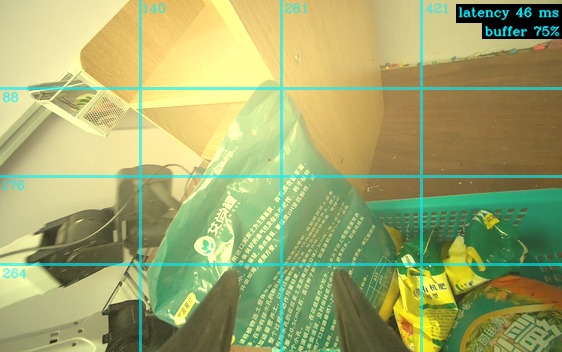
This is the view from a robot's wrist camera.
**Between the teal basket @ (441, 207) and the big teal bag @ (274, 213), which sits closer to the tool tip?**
The big teal bag

